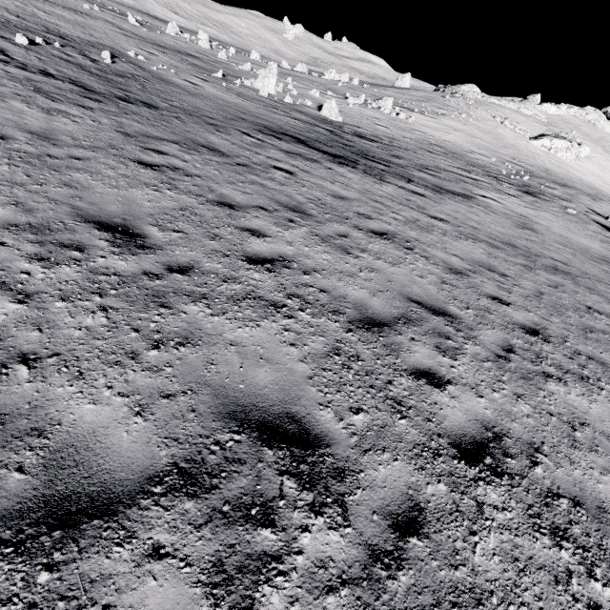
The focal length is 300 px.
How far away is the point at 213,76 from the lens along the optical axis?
22000 millimetres

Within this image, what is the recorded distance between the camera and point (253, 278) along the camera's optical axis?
4871mm

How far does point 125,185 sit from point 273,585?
6629 mm

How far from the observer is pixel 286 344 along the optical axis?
13.1ft

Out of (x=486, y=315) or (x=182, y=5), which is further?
(x=182, y=5)

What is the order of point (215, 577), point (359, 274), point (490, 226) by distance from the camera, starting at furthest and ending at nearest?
point (490, 226) > point (359, 274) > point (215, 577)

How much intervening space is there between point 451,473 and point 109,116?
11.6 metres

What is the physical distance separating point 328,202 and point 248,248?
416cm

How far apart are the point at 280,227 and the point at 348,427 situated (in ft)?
15.0

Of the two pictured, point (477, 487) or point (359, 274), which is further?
point (359, 274)

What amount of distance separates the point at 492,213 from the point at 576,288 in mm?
6617

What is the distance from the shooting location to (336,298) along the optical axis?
5156 mm

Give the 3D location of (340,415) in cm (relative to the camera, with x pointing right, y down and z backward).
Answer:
(40, 124, -342)

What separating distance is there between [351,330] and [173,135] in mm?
8557

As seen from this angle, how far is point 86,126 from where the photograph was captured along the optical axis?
7.70 m

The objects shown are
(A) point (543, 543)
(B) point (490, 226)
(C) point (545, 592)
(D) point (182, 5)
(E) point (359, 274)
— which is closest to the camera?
(C) point (545, 592)

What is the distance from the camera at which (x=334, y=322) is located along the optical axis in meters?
4.64

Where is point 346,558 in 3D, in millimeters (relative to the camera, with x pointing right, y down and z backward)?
(329, 2011, -2424)

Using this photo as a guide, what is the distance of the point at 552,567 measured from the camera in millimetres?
2857

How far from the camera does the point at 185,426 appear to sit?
2812mm

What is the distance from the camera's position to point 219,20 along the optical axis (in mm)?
77875

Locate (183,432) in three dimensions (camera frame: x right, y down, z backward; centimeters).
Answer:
(-110, 115, -277)

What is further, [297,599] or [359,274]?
[359,274]
